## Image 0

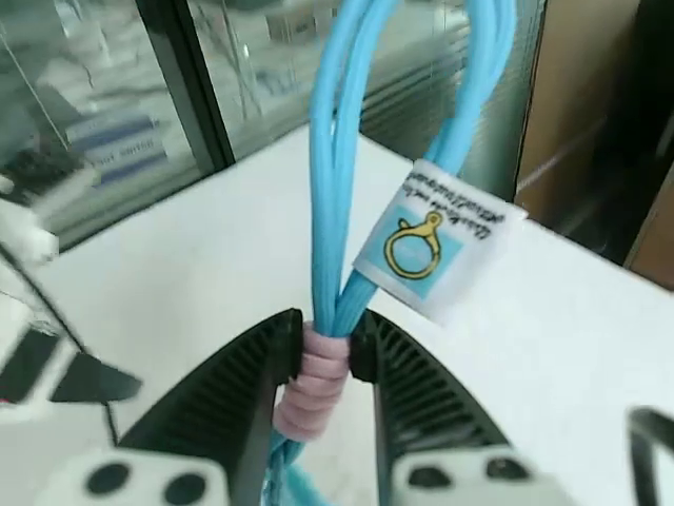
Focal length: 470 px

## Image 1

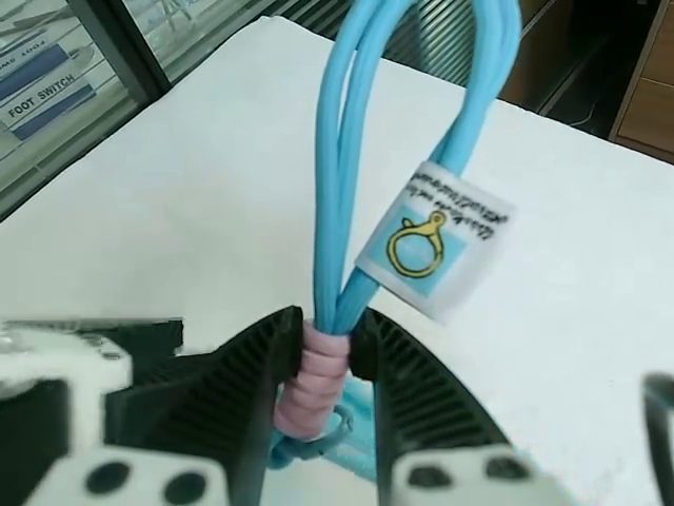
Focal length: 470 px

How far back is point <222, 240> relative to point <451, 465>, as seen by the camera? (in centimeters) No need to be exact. ~39cm.
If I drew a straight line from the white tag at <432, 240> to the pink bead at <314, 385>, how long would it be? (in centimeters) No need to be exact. ~5cm.
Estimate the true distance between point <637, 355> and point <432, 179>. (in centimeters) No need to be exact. ~31cm.
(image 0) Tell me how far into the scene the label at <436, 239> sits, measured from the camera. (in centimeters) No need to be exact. ~12cm.
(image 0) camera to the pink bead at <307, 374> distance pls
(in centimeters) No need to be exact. ~13cm.
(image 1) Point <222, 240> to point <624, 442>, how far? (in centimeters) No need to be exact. ~37cm.
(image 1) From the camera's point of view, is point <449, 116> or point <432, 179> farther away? Point <449, 116>.
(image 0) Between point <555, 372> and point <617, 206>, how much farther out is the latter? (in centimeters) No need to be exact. ~100cm.
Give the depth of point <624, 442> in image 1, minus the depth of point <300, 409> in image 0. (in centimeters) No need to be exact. 18cm.
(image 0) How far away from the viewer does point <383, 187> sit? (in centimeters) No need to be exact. ~62cm.
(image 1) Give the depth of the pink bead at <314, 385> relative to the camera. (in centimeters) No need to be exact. ~13cm.
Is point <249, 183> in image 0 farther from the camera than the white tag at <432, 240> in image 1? Yes.
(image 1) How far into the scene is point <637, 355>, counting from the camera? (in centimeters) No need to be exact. ~34cm.
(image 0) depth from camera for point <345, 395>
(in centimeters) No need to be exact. ~42cm.
